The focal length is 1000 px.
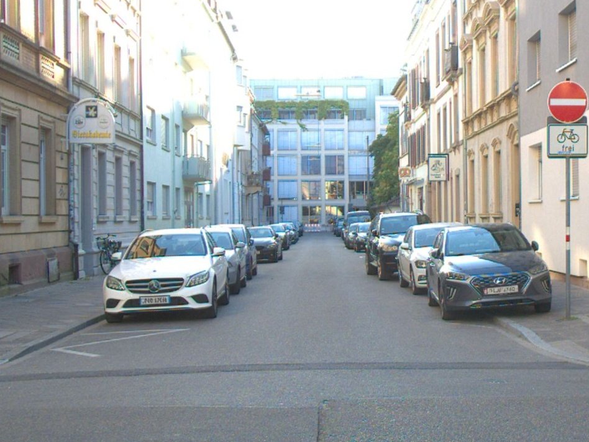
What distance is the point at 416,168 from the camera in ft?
187

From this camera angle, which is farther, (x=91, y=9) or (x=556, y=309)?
(x=91, y=9)

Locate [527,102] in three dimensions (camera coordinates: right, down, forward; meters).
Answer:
(6.00, -2.92, 25.41)

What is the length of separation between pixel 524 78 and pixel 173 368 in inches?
678

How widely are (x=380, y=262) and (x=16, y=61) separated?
35.6ft

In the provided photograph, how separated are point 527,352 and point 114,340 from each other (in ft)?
19.0

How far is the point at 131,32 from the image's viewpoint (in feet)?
115

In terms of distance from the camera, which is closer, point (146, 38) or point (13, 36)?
point (13, 36)

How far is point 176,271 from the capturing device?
1658cm

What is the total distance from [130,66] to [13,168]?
555 inches

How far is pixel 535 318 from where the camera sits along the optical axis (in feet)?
49.4

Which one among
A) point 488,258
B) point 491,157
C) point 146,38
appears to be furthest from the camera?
point 146,38

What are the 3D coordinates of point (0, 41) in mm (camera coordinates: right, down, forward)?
(-5923, -3468, 20993)

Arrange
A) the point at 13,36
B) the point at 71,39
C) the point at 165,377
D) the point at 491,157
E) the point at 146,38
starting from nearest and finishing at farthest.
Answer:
the point at 165,377, the point at 13,36, the point at 71,39, the point at 491,157, the point at 146,38

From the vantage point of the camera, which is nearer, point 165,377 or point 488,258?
point 165,377

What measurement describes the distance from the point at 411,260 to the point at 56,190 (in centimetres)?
907

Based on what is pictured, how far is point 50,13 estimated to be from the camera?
25.2 metres

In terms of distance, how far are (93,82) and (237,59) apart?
152 feet

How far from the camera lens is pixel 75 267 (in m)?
26.7

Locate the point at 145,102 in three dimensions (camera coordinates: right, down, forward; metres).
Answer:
(-5.51, -4.21, 37.93)

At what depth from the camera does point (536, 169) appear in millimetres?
25116

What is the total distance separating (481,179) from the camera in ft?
111

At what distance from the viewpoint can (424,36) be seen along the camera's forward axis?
170 feet
